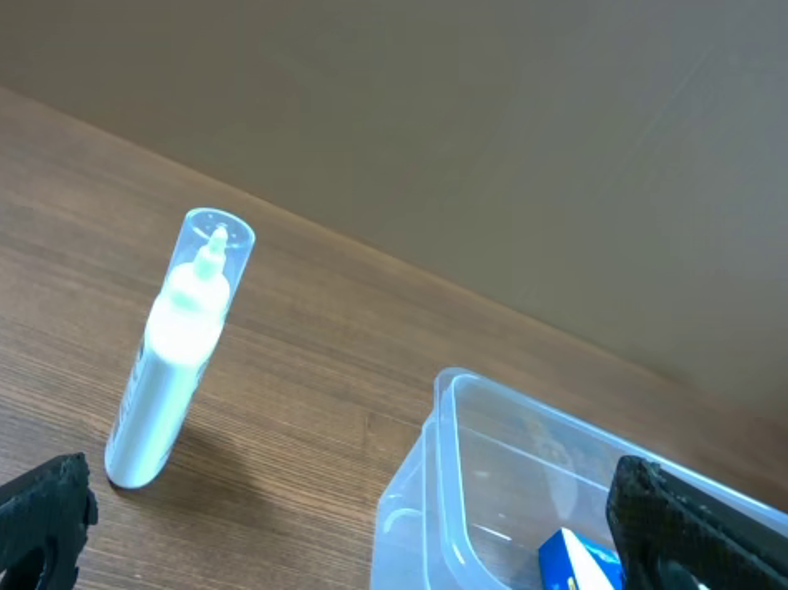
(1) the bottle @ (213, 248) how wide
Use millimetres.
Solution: around 27 mm
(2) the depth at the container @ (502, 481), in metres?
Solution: around 0.313 m
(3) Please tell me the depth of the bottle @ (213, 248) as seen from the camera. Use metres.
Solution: around 0.221 m
